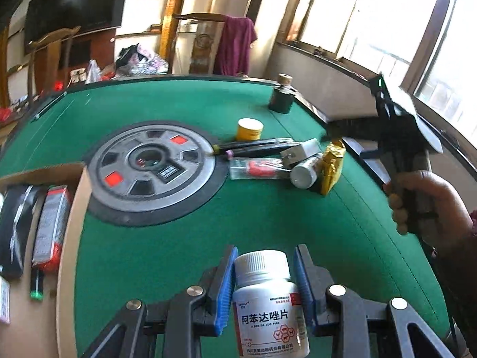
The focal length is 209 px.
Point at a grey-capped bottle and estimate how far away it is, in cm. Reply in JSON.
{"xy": [304, 173], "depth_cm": 27.6}
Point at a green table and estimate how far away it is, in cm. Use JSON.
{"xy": [205, 239], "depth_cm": 20.2}
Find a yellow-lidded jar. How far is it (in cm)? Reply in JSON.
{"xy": [250, 129], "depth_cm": 31.9}
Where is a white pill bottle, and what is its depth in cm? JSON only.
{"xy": [268, 307], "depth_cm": 7.7}
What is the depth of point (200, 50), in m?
0.962
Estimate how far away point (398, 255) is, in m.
0.253
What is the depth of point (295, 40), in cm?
159.8
